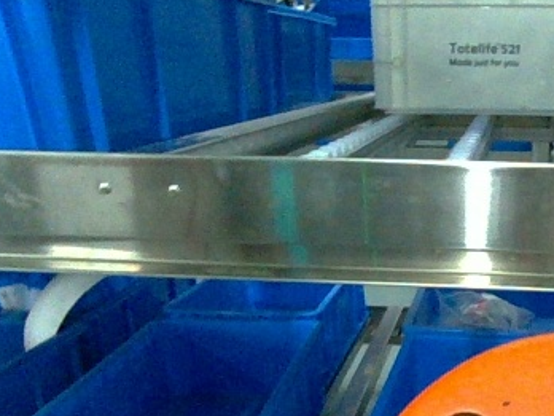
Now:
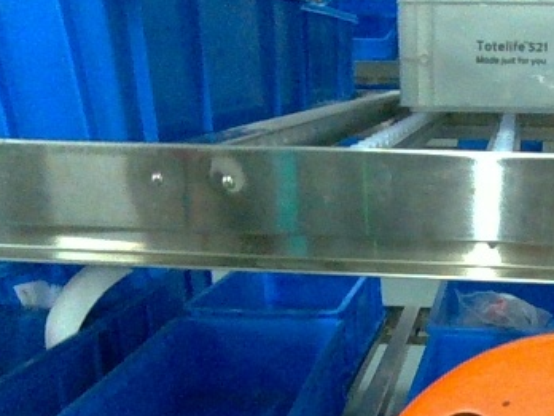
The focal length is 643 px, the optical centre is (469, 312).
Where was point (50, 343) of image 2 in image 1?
[29, 345]
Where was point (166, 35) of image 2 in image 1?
[117, 44]
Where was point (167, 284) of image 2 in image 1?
[149, 286]
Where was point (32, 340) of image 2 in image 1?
[12, 342]
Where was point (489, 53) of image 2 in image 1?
[462, 55]
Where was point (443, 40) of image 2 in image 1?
[416, 43]
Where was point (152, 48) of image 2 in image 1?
[101, 57]
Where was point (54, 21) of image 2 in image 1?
out of view
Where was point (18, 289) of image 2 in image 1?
out of view
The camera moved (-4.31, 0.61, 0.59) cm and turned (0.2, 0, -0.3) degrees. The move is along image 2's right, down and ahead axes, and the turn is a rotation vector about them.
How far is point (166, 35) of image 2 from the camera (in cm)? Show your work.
Same point in image 1: (117, 44)
Lens distortion: small
Without the rotation = (117, 44) rotated by (-0.2, 0, 0.3) degrees = (119, 45)
Shift in x = 119 - 166 = -47 px
Pixels from centre = 119 - 469 = -350 px
Depth = (focal length * move right - pixels from centre * move ahead) / shift = (643 * (-4.31) - (-350) * 0.59) / (-47) = (-2771.33 - (-206.5)) / (-47) = -2564.83 / (-47) = 54.6 cm
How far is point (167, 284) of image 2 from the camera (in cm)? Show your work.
Same point in image 1: (149, 286)
Lens distortion: small
Without the rotation = (149, 286) rotated by (-0.2, 0, 0.3) degrees = (149, 287)
Shift in x = 149 - 167 = -18 px
Pixels from centre = 149 - 469 = -320 px
Depth = (focal length * move right - pixels from centre * move ahead) / shift = (643 * (-4.31) - (-320) * 0.59) / (-18) = (-2771.33 - (-188.8)) / (-18) = -2582.53 / (-18) = 143.5 cm
